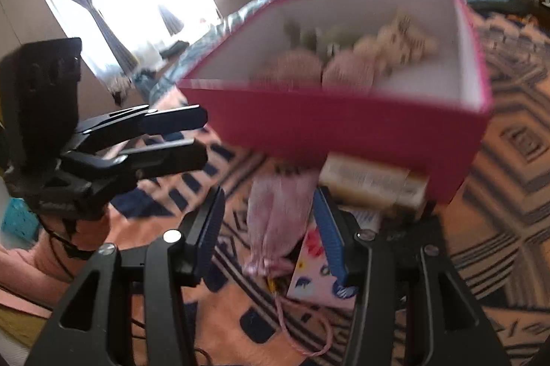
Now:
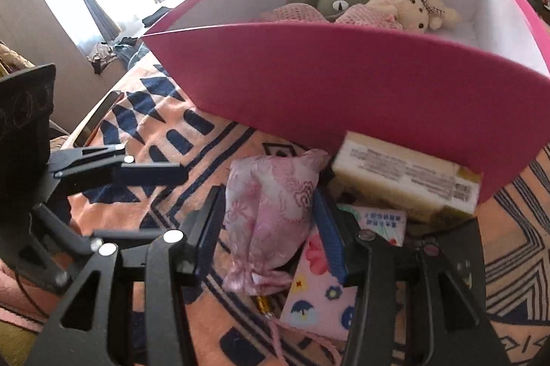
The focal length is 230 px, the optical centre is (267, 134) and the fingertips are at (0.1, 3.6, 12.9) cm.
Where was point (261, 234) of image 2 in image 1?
[271, 231]
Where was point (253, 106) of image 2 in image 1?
[266, 138]
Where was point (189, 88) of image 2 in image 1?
[215, 125]
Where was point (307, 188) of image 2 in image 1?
[305, 197]
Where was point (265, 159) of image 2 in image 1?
[276, 178]
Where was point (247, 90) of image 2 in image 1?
[260, 127]
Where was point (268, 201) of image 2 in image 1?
[278, 208]
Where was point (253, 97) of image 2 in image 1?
[265, 132]
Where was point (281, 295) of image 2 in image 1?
[287, 278]
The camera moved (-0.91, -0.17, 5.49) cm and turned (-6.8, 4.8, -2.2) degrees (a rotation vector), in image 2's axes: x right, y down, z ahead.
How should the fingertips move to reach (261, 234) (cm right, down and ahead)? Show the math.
Same point in image 1: (271, 231)
Lens distortion: small
Corrected for the turn = (271, 231) rotated by (6.8, -4.8, 2.2) degrees = (249, 200)
Parallax in y = 200 − 234 = -34 px
Pixels from centre = 200 − 134 = 66 px
Depth = (focal length × move down − pixels from centre × move ahead) ÷ parallax = (230 × (-0.17) − 66 × 5.49) ÷ (-34) = (-39.1 − 362.34) ÷ (-34) = -401.44 ÷ (-34) = 11.8 cm
Right of the camera ≈ -0.3 cm
Down from the camera ≈ 5.5 cm
Offset = (right, down, depth) − fingertips = (-0.3, 5.5, 11.8) − (0.1, 3.6, 12.9) = (-0.4, 1.9, -1.1) cm
Is that point where the fingertips would close? maybe
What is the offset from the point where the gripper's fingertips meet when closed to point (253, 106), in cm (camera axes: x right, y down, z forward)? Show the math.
Same point in image 1: (266, 138)
Lens distortion: small
Corrected for the turn = (266, 138) rotated by (6.8, -4.8, 2.2) degrees = (247, 110)
Parallax in x = 247 − 253 = -6 px, too small to triangulate
Depth by eye ≈ 16.5 cm
Right of the camera = (x − centre x) × depth ÷ focal length = (253 − 267) × 16.5 ÷ 230 = -1.0 cm
Down from the camera = (y − centre y) × depth ÷ focal length = (106 − 134) × 16.5 ÷ 230 = -2.0 cm
Offset = (right, down, depth) − fingertips = (-1.0, -2.0, 16.5) − (0.1, 3.6, 12.9) = (-1.1, -5.6, 3.6) cm
Is that point where the fingertips would close? no
